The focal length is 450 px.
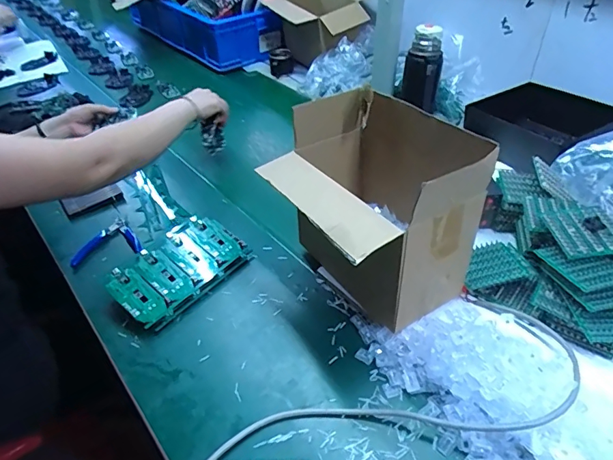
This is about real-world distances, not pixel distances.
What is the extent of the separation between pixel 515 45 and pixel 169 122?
2.501 ft

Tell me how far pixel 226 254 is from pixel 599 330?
1.637 ft

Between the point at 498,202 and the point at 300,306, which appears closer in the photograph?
the point at 300,306

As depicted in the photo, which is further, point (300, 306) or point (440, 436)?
point (300, 306)

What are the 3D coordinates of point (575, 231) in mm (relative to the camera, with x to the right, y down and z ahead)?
(357, 1, 600)

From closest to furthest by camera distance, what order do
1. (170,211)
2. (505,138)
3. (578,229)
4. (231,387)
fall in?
(231,387), (578,229), (170,211), (505,138)

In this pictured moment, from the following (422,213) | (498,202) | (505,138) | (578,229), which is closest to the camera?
(422,213)

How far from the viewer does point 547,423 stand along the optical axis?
18.02 inches

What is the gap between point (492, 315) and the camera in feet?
1.949

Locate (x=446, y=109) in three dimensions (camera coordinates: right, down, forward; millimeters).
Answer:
(312, -270, 1012)

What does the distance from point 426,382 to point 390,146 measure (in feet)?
1.077

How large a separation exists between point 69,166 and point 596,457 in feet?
2.342

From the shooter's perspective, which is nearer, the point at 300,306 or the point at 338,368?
the point at 338,368

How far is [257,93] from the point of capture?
1.190 metres

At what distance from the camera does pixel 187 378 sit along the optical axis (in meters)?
0.555

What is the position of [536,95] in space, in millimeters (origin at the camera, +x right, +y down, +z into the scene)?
(499, -292, 980)

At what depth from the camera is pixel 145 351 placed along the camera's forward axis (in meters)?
0.572

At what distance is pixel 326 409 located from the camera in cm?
52.1

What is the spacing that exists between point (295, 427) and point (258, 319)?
0.156 meters

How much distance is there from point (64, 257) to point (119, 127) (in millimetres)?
211

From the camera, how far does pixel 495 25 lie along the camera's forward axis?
1004 mm

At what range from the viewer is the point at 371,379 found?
54.6cm

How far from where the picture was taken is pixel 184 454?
48.4 cm
